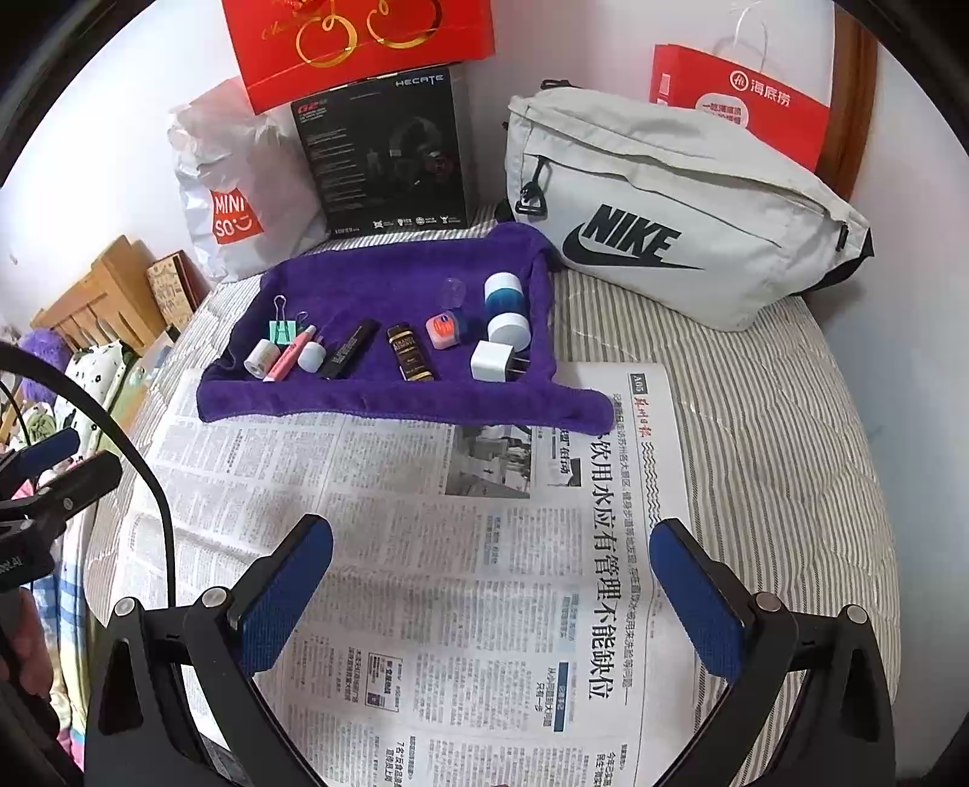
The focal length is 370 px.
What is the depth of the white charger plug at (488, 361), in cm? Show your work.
True span ≈ 3.6 cm
Endpoints: (471, 358), (515, 366)
Span in the image = √((515 − 471)² + (366 − 358)²) = 45 px
Depth = focal length × true span ÷ span in the image = 370 × 3.6 ÷ 45 = 29.6 cm
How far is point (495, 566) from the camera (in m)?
0.227
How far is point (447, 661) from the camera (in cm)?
19.3
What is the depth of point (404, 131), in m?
0.344
